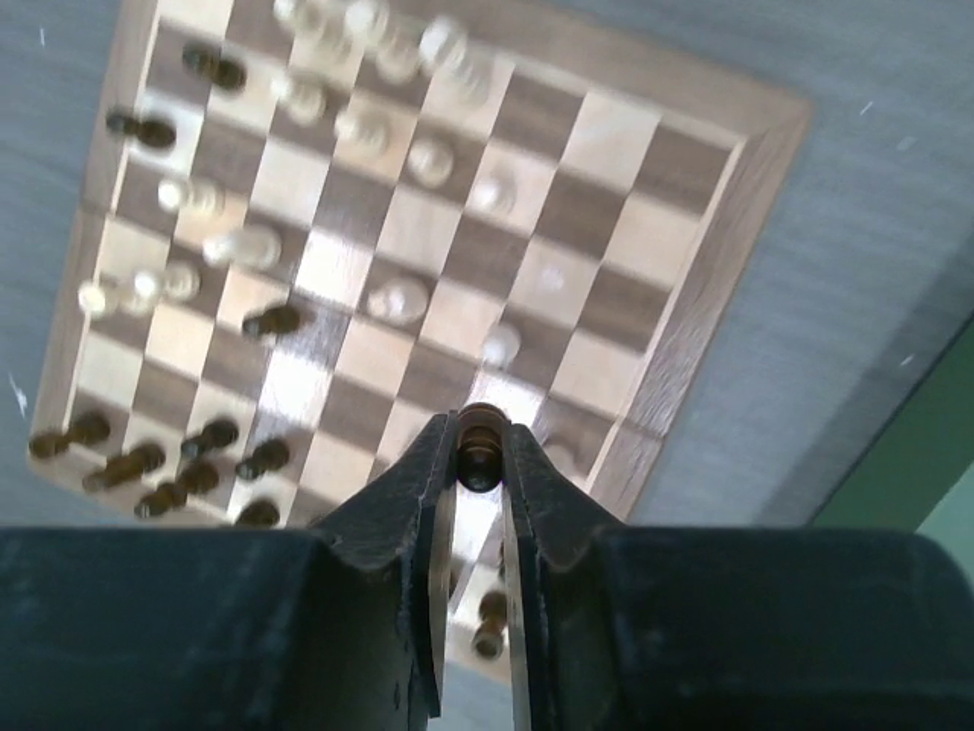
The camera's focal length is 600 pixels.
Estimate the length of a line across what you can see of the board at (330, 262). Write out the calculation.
Physical size: about 30.2 cm
Edge pixels: (69, 262), (743, 262)
Size in pixels = 743 - 69 = 674 px
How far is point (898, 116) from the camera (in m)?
0.24
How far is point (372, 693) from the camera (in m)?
0.06
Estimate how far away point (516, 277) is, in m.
0.25
